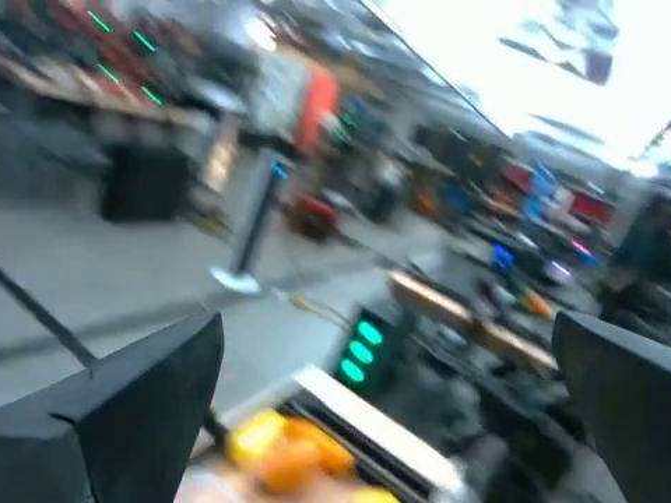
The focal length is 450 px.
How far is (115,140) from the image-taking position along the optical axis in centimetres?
337.7

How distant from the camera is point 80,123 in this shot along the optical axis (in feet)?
10.551

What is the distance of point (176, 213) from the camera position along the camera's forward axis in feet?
12.090

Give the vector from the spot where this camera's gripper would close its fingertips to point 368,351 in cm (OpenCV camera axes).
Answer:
(15.4, 48.8, 218.5)

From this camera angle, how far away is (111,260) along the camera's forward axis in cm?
281.2

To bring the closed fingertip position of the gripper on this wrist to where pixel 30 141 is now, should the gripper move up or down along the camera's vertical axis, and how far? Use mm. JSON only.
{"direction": "up", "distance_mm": 745}

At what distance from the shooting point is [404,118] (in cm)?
492.2

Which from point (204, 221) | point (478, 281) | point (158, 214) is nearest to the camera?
point (478, 281)

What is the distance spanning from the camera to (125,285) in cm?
261.8

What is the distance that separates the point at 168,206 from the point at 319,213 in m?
1.515

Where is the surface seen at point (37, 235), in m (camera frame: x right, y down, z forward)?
(-1.797, -0.096, 2.776)

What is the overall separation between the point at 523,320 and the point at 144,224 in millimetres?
2818

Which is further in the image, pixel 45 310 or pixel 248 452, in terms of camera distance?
pixel 45 310

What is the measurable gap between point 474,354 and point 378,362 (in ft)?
3.194

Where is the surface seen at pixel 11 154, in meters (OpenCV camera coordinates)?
(-2.150, -0.645, 3.070)

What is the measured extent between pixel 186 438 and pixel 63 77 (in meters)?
3.619

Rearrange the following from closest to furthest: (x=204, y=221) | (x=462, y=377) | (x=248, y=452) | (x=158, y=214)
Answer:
(x=248, y=452) < (x=462, y=377) < (x=158, y=214) < (x=204, y=221)

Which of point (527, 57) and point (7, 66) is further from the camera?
point (527, 57)

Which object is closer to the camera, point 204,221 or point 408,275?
point 408,275

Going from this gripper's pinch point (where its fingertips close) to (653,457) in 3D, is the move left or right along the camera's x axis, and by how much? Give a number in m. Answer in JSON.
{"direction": "right", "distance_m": 0.041}

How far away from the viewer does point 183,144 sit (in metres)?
3.982

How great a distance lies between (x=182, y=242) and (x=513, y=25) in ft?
11.650

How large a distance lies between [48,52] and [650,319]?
387.8 centimetres

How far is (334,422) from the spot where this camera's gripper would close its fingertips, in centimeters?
71.9

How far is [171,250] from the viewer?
10.660 ft

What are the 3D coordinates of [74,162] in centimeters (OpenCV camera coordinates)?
(-191.6, -65.2, 338.8)

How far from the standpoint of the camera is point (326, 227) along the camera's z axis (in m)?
4.614
